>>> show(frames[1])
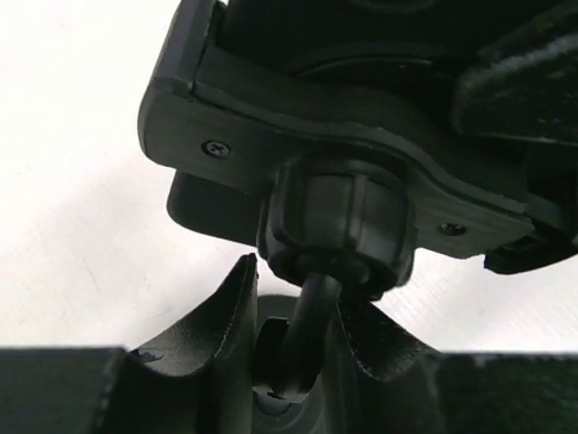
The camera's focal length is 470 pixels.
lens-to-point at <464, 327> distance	0.275m
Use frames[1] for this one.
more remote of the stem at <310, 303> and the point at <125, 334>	the point at <125, 334>
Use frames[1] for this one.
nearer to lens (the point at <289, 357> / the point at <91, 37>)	the point at <289, 357>
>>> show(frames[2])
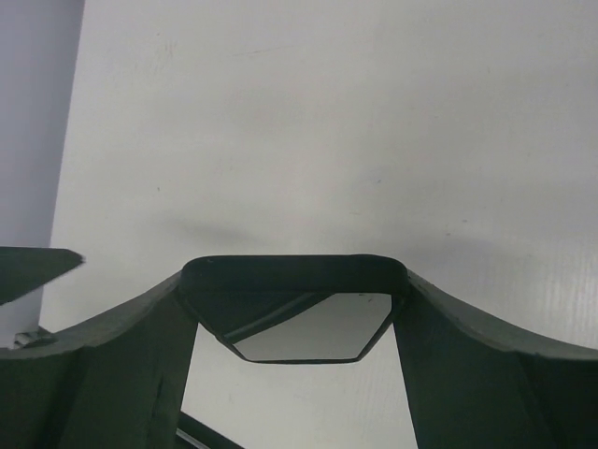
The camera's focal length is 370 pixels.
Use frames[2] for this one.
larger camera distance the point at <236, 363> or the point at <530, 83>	the point at <236, 363>
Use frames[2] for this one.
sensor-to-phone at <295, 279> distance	0.128m
